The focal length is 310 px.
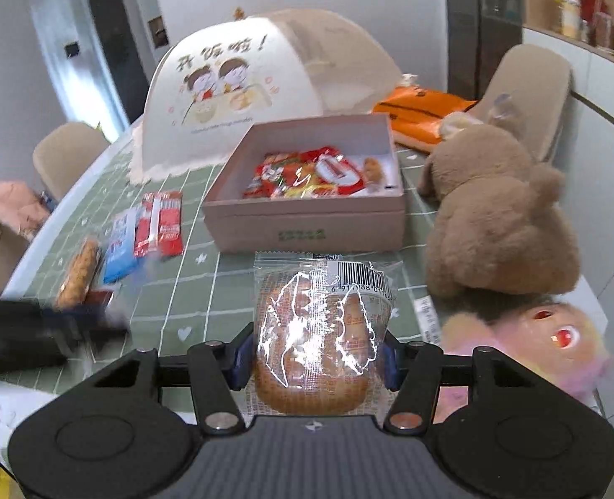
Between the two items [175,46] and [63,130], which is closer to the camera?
[175,46]

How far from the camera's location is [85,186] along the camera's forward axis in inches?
23.46

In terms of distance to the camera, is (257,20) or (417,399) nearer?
(417,399)

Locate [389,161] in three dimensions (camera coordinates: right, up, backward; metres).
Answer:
(0.115, 0.123, -0.413)

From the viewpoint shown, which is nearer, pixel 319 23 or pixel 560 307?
pixel 560 307

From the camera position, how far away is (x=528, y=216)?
6.26 inches

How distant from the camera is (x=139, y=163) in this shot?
584mm

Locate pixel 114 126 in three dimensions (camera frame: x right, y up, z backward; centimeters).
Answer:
(-200.1, 127.6, -260.5)

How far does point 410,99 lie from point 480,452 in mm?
459

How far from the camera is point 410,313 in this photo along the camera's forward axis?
0.829ft

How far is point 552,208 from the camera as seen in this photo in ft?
0.499

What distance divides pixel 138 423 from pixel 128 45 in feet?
13.800

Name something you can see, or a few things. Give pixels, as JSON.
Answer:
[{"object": "wrapped bun", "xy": [317, 345]}]

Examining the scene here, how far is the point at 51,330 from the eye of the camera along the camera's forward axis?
0.125 metres

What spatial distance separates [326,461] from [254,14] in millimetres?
2131

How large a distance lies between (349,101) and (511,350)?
20.51 inches

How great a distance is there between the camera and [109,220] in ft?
1.486

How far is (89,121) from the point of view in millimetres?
2199
